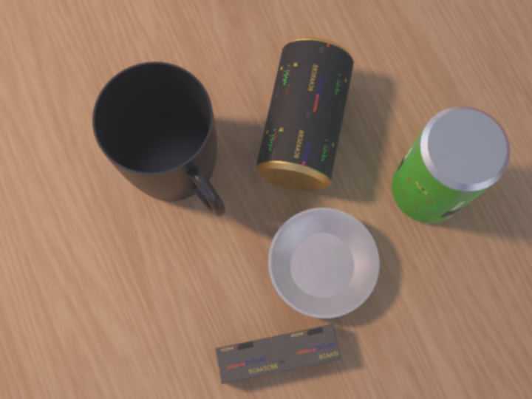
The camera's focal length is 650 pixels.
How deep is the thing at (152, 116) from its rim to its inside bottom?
10.3 cm.
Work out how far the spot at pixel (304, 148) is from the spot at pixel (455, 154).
12.2 cm.
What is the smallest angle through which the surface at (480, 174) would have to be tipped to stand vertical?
90°.
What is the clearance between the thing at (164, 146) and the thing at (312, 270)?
4.9 cm.
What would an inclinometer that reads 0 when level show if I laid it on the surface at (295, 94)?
20°.
